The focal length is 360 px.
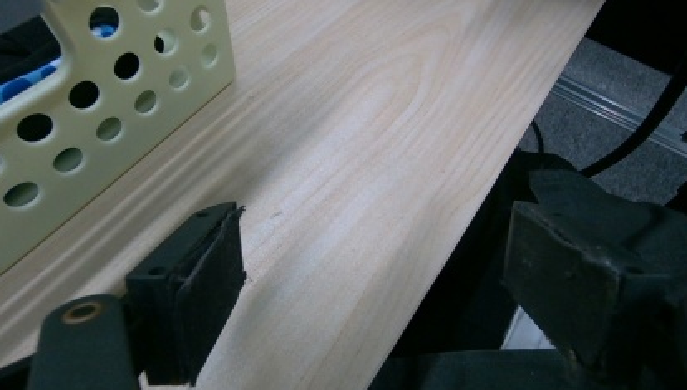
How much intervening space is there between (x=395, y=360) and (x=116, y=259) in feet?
0.479

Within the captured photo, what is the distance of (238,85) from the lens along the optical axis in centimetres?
16.1

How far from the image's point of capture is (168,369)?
0.064 metres

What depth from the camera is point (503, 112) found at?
0.550ft

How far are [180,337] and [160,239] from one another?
70mm

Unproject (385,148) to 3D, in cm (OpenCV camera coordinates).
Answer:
(1.8, -1.9, 15.1)

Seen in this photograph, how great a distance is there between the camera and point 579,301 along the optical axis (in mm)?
68

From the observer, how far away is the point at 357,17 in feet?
0.634

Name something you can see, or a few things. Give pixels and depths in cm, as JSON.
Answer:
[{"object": "basket wall", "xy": [118, 105], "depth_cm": 11.3}]

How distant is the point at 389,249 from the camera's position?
12.9 cm

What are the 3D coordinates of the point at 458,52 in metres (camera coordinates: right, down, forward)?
(0.060, -0.074, 0.186)

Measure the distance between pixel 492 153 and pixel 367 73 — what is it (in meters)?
0.068

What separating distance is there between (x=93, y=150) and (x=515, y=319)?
0.219 meters

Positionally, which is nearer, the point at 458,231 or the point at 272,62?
the point at 458,231

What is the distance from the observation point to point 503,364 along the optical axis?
18.9cm

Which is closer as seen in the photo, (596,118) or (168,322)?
(168,322)

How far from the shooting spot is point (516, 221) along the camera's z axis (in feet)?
0.289

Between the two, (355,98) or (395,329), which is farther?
(355,98)
